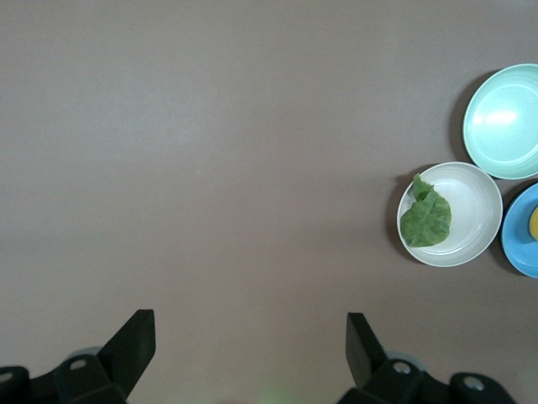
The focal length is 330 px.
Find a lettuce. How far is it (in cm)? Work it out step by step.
Position in the image: (424, 217)
Edge pixels: (418, 246), (436, 191)
Size in pixels = √((436 - 418)² + (246 - 191)²) = 58 px
Real size ≈ 10.8 cm
Distance = focal length · real size / size in pixels = 330 · 10.8 / 58 = 61.4 cm
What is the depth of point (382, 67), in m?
0.571
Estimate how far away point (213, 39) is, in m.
0.557
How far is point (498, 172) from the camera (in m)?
0.589
